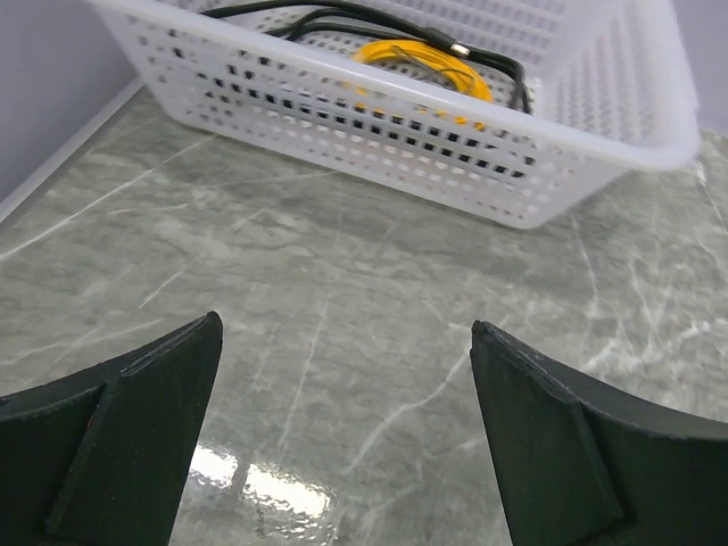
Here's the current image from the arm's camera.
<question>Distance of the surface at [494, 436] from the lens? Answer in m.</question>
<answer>Approximately 0.12 m.</answer>
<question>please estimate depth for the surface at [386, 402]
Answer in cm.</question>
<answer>Approximately 23 cm.</answer>
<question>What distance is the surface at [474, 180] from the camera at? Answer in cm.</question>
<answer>Approximately 27 cm.</answer>
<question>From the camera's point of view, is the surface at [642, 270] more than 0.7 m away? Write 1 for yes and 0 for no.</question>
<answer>0</answer>
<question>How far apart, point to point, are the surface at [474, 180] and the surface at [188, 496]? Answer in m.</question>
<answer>Approximately 0.22 m.</answer>
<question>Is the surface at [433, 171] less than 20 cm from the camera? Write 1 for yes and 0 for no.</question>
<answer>0</answer>
